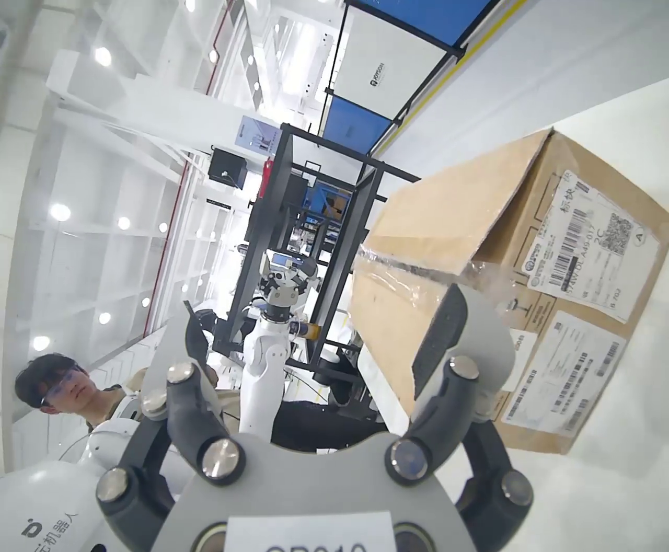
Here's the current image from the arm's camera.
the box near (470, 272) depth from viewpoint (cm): 19.7
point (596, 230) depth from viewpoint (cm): 17.5
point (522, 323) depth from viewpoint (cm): 18.5
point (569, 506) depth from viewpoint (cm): 20.4
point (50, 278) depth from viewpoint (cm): 310.9
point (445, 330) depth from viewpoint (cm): 8.8
